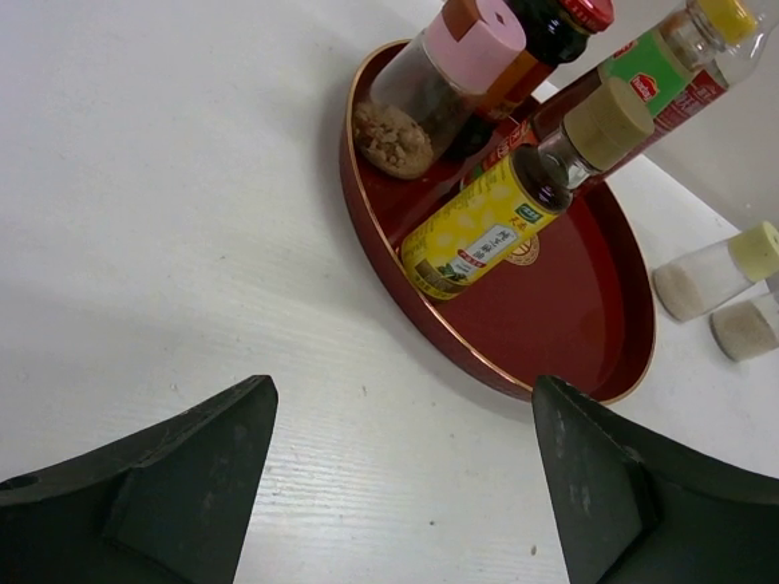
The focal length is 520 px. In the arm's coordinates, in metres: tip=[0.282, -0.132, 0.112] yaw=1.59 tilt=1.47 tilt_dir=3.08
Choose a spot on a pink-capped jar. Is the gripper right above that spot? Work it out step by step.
Pink-capped jar: at (423, 97)
Going straight down, the gripper lands at: (264, 471)
Gap right in the picture ≈ 0.034 m
Gap up in the picture ≈ 0.203 m
Picture right, in the arm's axes = (cos(yaw), sin(yaw)) = (cos(1.59), sin(1.59)) = (-0.019, 1.000)
Picture up, in the arm's axes = (-sin(yaw), cos(yaw)) = (-1.000, -0.019)
Move = gap right × picture right + gap up × picture up = 0.034 × (-0.019, 1.000) + 0.203 × (-1.000, -0.019) = (-0.204, 0.030) m
Target = tip + move = (0.282, -0.132) + (-0.204, 0.030) = (0.078, -0.102) m
Distance to move = √((-0.204)² + 0.030²) = 0.206 m
Lined up (within 0.02 m)? 0.206 ≥ 0.02, so no
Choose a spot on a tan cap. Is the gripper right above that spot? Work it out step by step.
Tan cap: at (611, 121)
Going straight down, the gripper lands at: (264, 471)
Gap right in the picture ≈ 0.059 m
Gap up in the picture ≈ 0.110 m
Picture right, in the arm's axes = (cos(yaw), sin(yaw)) = (cos(1.59), sin(1.59)) = (-0.019, 1.000)
Picture up, in the arm's axes = (-sin(yaw), cos(yaw)) = (-1.000, -0.019)
Move = gap right × picture right + gap up × picture up = 0.059 × (-0.019, 1.000) + 0.110 × (-1.000, -0.019) = (-0.111, 0.057) m
Target = tip + move = (0.282, -0.132) + (-0.111, 0.057) = (0.171, -0.075) m
Distance to move = √((-0.111)² + 0.057²) = 0.125 m
Lined up (within 0.02 m)? 0.125 ≥ 0.02, so no
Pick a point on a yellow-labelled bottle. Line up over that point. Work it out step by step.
Yellow-labelled bottle: at (522, 194)
Going straight down, the gripper lands at: (264, 471)
Gap right in the picture ≈ 0.058 m
Gap up in the picture ≈ 0.107 m
Picture right, in the arm's axes = (cos(yaw), sin(yaw)) = (cos(1.59), sin(1.59)) = (-0.019, 1.000)
Picture up, in the arm's axes = (-sin(yaw), cos(yaw)) = (-1.000, -0.019)
Move = gap right × picture right + gap up × picture up = 0.058 × (-0.019, 1.000) + 0.107 × (-1.000, -0.019) = (-0.108, 0.056) m
Target = tip + move = (0.282, -0.132) + (-0.108, 0.056) = (0.174, -0.076) m
Distance to move = √((-0.108)² + 0.056²) = 0.122 m
Lined up already (within 0.02 m)? 0.122 ≥ 0.02, so no
